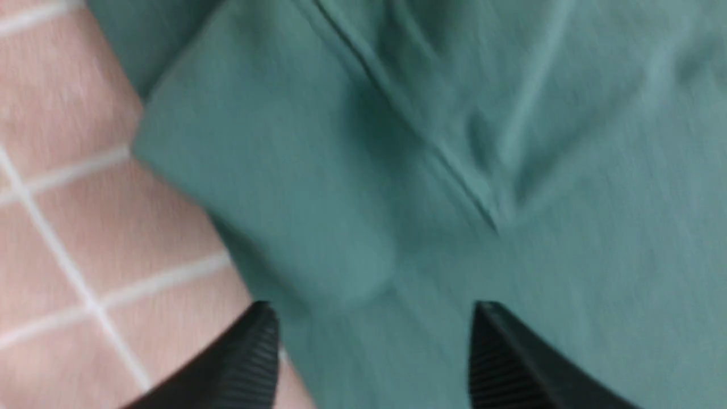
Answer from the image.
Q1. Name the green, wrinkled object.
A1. A piece of fabric

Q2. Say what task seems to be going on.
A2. Handling or folding a cloth

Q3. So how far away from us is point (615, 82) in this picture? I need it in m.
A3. 0.149 m.

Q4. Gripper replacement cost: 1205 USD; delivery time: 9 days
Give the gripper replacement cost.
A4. 1205 USD

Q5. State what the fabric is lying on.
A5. The fabric is lying on a pinkish tiled surface with pale lines.

